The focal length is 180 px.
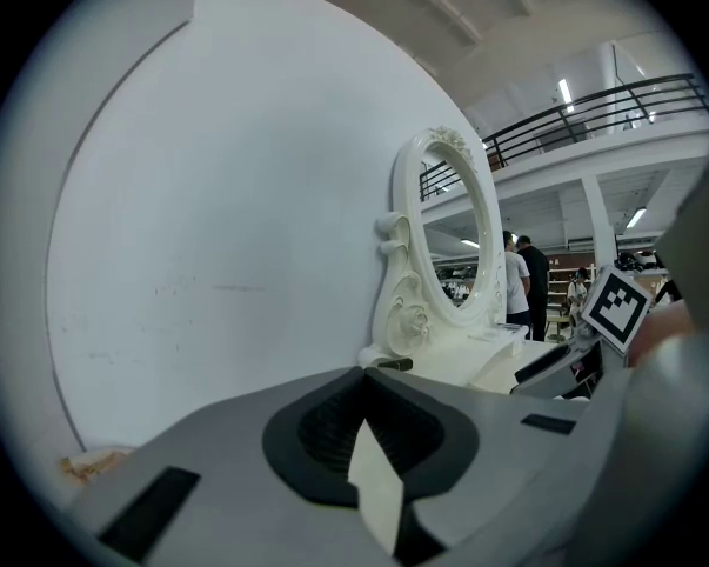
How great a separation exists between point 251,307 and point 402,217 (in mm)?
333

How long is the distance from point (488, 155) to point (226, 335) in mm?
4108

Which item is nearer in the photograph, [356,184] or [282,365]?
[282,365]

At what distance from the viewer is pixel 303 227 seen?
313 mm

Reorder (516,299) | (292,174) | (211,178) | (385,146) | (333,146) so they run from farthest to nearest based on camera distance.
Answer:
1. (516,299)
2. (385,146)
3. (333,146)
4. (292,174)
5. (211,178)

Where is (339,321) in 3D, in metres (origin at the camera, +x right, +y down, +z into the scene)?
(-0.030, 0.075, 0.342)

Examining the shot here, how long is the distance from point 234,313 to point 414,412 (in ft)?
0.961

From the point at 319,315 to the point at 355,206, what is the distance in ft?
0.790

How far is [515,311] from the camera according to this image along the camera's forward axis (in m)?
1.342

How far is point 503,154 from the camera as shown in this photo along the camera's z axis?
2094mm

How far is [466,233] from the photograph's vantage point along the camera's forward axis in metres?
3.795

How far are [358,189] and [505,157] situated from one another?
375.1cm

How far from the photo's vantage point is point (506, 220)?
3.161 metres

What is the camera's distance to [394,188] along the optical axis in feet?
1.283

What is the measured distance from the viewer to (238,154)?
9.69 inches

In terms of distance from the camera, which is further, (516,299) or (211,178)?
(516,299)

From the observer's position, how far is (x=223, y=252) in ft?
0.814

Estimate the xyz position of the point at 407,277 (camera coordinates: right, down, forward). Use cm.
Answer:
(11.1, -1.3, 36.3)

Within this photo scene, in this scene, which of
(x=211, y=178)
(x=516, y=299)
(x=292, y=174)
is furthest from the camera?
(x=516, y=299)

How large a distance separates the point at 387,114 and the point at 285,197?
1.473 ft

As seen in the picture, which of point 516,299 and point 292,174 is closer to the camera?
point 292,174

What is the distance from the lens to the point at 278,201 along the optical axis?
28.8 centimetres

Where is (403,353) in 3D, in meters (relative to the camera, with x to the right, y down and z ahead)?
(0.105, 0.151, 0.358)
